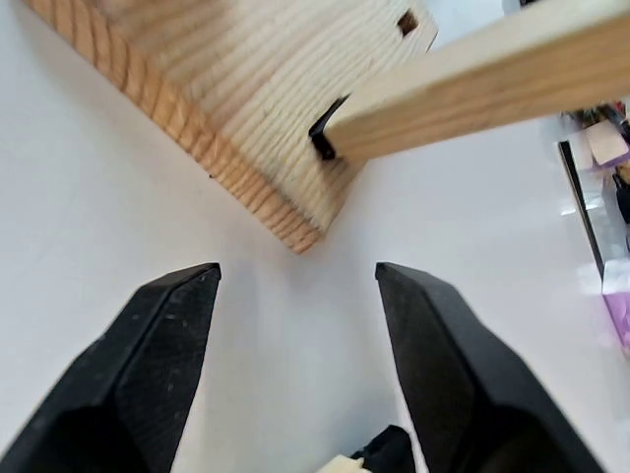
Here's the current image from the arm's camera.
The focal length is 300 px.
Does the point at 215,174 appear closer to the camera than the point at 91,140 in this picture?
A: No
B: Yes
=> A: No
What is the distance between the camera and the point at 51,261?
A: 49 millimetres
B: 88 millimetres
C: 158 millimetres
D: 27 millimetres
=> B: 88 millimetres
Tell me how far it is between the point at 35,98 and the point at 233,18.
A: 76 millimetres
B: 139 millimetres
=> A: 76 millimetres
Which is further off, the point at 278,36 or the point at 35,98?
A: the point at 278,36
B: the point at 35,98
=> A: the point at 278,36
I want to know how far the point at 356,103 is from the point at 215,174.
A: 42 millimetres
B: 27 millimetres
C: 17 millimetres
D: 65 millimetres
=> D: 65 millimetres
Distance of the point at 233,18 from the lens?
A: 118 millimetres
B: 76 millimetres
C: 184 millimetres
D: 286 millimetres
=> A: 118 millimetres
